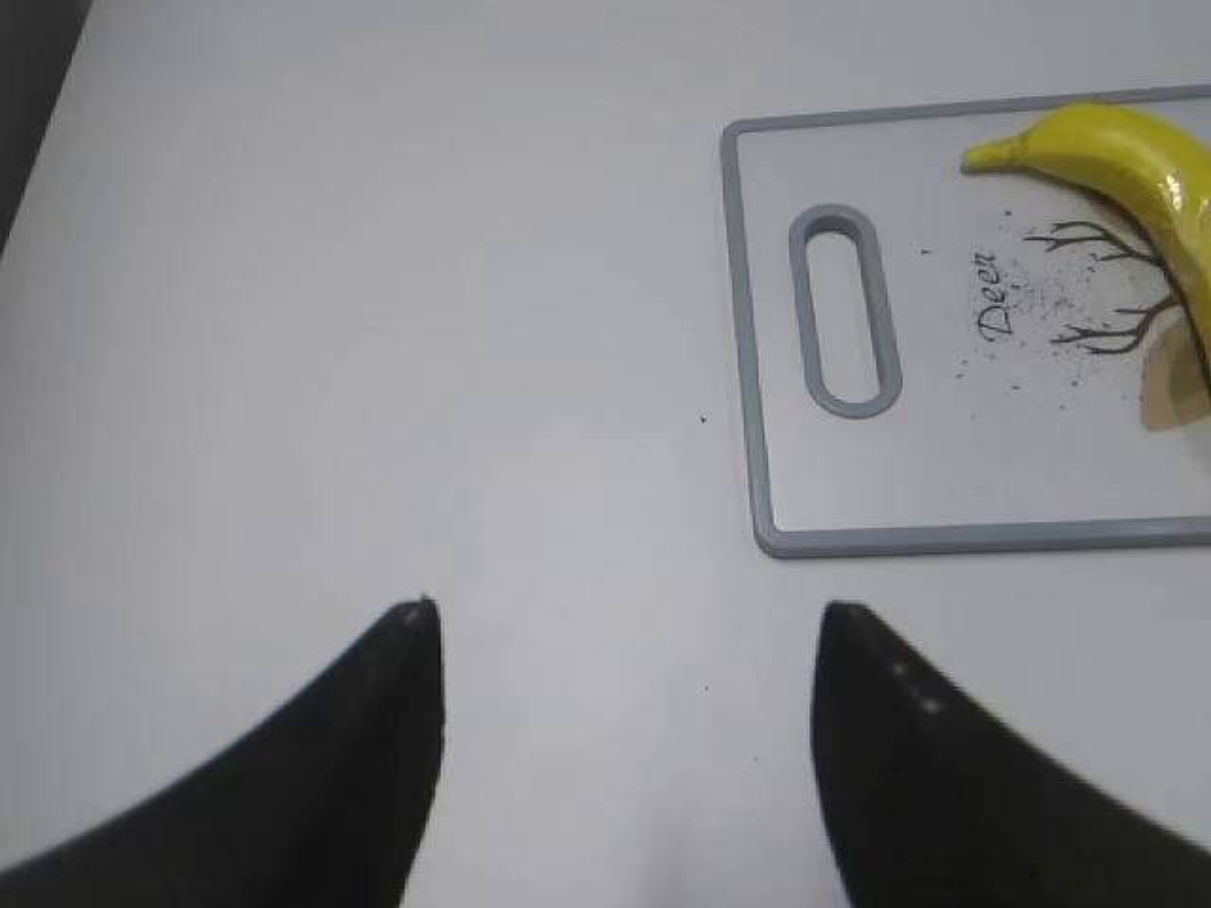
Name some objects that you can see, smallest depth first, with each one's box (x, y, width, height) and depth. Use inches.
1. white cutting board: [725, 106, 486, 450], 15.0 in
2. yellow banana: [963, 104, 248, 248], 15.6 in

